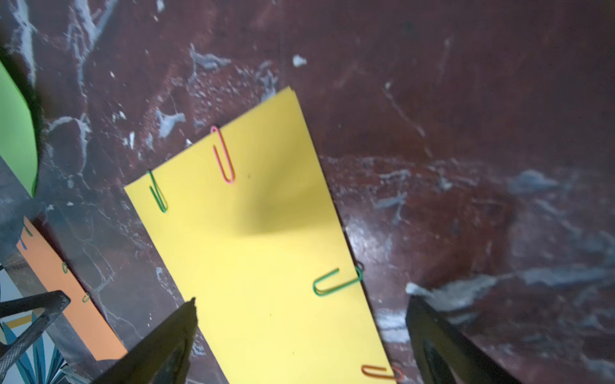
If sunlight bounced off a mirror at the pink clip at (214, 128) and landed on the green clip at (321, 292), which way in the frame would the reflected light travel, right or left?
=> Right.
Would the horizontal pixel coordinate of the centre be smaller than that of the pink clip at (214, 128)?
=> No.
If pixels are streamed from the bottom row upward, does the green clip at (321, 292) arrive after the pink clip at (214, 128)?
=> No.
